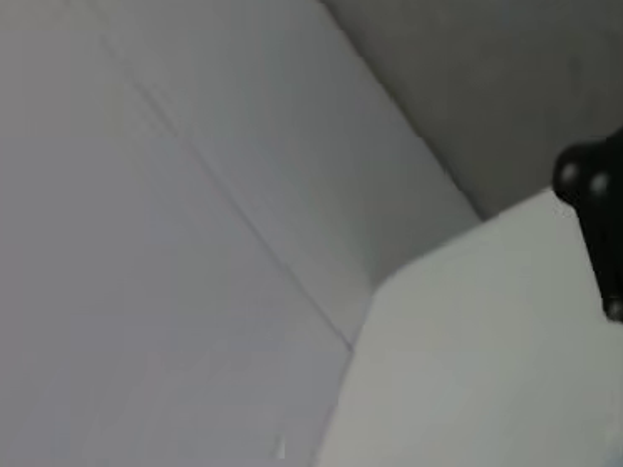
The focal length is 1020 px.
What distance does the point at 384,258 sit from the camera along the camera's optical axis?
2.815 feet

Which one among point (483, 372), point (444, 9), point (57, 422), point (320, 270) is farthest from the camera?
point (444, 9)

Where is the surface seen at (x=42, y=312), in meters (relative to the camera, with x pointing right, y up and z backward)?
(-0.140, -0.041, -0.529)

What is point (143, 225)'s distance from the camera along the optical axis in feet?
2.05

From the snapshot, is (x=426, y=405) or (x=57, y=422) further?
(x=426, y=405)

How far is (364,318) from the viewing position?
79.8cm

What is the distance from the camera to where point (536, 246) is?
71.1 centimetres

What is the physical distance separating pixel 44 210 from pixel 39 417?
0.12 m

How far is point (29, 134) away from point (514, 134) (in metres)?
0.55

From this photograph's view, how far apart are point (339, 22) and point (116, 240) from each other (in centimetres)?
44.7

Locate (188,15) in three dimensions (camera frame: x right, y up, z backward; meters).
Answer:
(-0.092, 0.164, -0.762)

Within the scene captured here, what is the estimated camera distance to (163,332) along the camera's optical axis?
1.966ft

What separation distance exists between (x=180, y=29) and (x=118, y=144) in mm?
149

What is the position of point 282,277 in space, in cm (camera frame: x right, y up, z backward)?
(-2.1, -3.1, -72.4)

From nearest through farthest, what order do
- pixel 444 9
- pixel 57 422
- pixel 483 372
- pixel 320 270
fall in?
pixel 57 422, pixel 483 372, pixel 320 270, pixel 444 9

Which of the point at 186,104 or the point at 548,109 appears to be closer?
the point at 186,104

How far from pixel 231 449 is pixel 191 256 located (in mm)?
125

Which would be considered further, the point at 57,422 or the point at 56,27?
the point at 56,27

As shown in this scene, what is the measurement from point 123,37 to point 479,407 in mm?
336

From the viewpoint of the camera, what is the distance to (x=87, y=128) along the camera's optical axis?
617 millimetres

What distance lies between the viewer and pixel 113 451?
1.743 feet

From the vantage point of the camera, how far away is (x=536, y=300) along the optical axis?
0.65 metres

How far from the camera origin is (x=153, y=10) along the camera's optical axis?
0.73 meters
